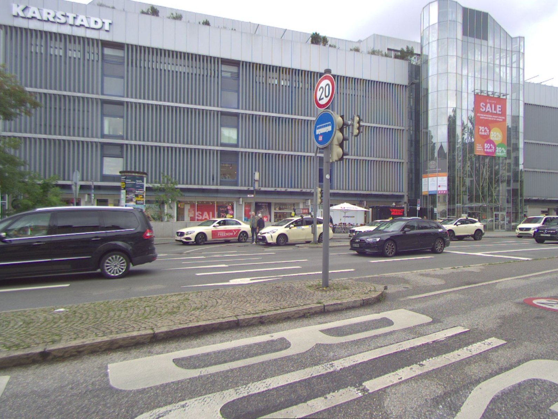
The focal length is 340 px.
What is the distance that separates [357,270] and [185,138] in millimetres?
30691

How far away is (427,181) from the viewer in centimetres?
3896

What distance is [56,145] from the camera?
32.9 m

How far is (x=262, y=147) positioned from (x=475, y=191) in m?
25.2

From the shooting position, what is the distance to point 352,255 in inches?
497

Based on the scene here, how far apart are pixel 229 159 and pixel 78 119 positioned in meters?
14.5

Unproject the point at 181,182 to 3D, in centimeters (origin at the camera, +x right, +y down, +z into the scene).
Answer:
(-987, -259, 3530)

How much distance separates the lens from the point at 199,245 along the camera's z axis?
17095mm

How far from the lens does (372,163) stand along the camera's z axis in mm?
41648

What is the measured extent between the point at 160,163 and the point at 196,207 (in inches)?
250

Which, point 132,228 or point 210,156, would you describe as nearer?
point 132,228

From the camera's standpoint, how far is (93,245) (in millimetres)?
8300

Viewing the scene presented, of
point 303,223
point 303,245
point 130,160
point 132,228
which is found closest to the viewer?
point 132,228

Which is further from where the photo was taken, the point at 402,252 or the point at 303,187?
the point at 303,187

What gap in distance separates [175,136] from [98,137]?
694 cm

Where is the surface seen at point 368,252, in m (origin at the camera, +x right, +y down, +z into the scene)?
(3.58, 1.66, 13.51)

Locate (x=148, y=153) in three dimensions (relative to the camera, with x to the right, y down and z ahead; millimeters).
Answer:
(-12878, -5317, 34614)

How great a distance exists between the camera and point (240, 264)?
10.3m

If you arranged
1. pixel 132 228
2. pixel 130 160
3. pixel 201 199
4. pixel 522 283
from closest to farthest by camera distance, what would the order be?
pixel 522 283
pixel 132 228
pixel 130 160
pixel 201 199

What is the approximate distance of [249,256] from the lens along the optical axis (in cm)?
1247

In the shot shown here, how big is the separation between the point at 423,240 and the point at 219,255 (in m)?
8.31

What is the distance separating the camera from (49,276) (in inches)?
339

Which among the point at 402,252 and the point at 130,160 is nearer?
the point at 402,252
